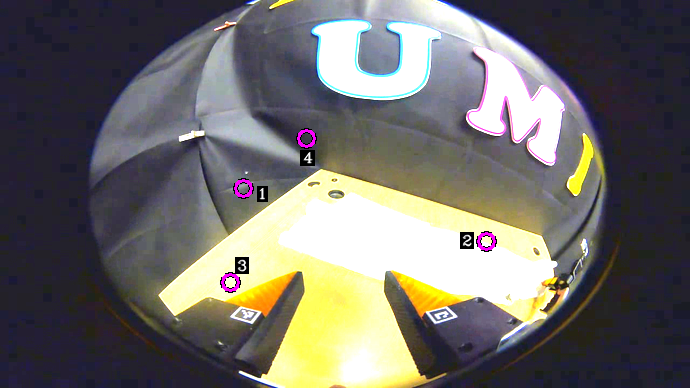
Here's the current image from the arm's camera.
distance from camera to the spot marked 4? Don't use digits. Fifty-four centimetres
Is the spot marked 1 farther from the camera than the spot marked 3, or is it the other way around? The spot marked 1
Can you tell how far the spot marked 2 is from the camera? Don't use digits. Thirty-seven centimetres
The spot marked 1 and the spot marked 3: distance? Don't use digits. Forty-seven centimetres
